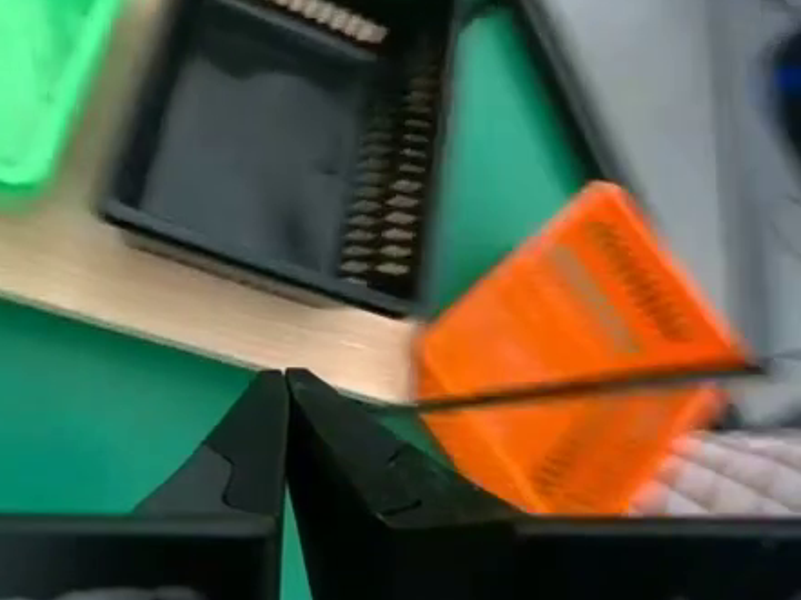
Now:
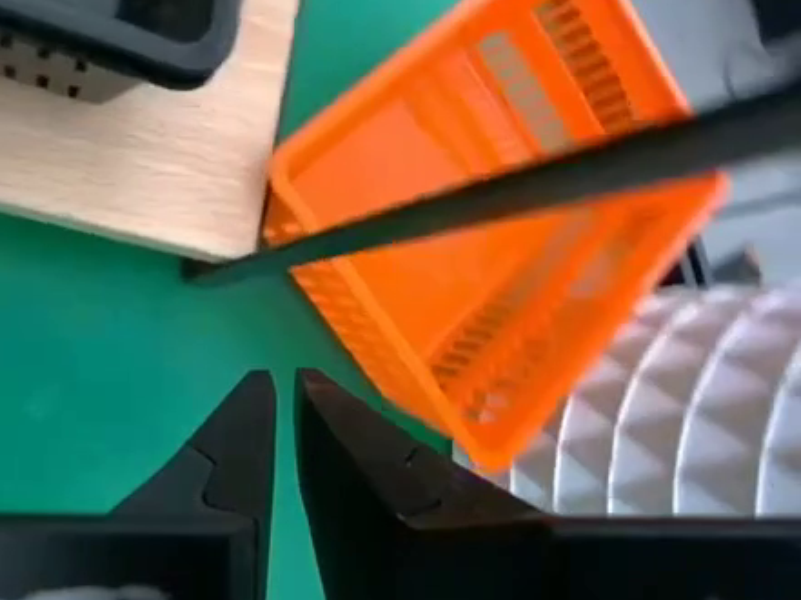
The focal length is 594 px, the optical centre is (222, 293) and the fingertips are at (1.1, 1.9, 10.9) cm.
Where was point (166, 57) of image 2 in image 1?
[379, 302]
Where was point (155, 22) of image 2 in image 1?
[373, 286]
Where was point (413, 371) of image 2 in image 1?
[519, 485]
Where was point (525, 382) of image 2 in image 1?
[596, 495]
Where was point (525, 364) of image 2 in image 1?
[596, 485]
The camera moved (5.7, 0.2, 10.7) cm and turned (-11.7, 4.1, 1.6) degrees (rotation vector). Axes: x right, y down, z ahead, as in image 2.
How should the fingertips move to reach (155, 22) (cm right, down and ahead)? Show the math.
In image 1: (373, 286)
Lens distortion: small
With the camera's turn undone = (373, 286) rotated by (11.7, -4.1, -1.6) degrees = (329, 160)
Shift in x = 329 − 155 = 174 px
Pixels from centre = 329 − 222 = 107 px
Depth = (focal length × move right − pixels from centre × move ahead) ÷ shift = (594 × 5.7 − 107 × 10.7) ÷ 174 = (3385.8 − 1144.9) ÷ 174 = 2240.9 ÷ 174 = 12.9 cm
Right of the camera = (x − centre x) × depth ÷ focal length = (155 − 222) × 12.9 ÷ 594 = -1.5 cm
Down from the camera = (y − centre y) × depth ÷ focal length = (22 − 293) × 12.9 ÷ 594 = -5.9 cm
From the fingertips = (right, down, depth) − fingertips = (-1.5, -5.9, 12.9) − (1.1, 1.9, 10.9) = (-2.6, -7.8, 2.0) cm
Between the fingers? no
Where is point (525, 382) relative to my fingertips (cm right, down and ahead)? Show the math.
In image 1: (596, 495)
Lens distortion: small
With the camera's turn undone = (596, 495) rotated by (11.7, -4.1, -1.6) degrees = (528, 353)
Shift in y = 353 − 382 = -29 px
Pixels from centre = 353 − 293 = 60 px
Depth = (focal length × move down − pixels from centre × move ahead) ÷ shift = (594 × 0.2 − 60 × 10.7) ÷ (-29) = (118.8 − 642) ÷ (-29) = -523.2 ÷ (-29) = 18.0 cm
Right of the camera = (x − centre x) × depth ÷ focal length = (525 − 222) × 18.0 ÷ 594 = 9.2 cm
Down from the camera = (y − centre y) × depth ÷ focal length = (382 − 293) × 18.0 ÷ 594 = 2.7 cm
From the fingertips = (right, down, depth) − fingertips = (9.2, 2.7, 18.0) − (1.1, 1.9, 10.9) = (8.1, 0.8, 7.1) cm
Between the fingers? no
